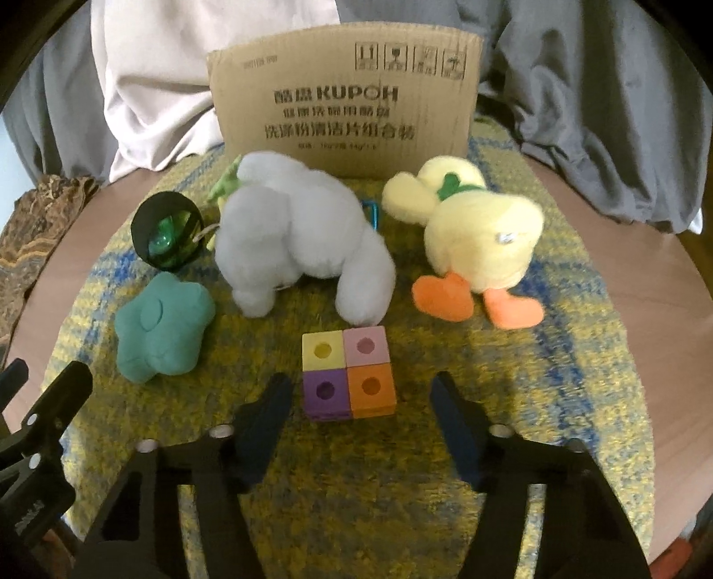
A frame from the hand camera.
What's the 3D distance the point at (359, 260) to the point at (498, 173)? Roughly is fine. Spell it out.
two hundred thirty-eight millimetres
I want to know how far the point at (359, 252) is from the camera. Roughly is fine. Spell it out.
one hundred forty-two millimetres
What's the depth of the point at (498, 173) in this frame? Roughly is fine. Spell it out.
two hundred sixty-one millimetres
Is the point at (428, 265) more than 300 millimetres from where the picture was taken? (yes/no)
no
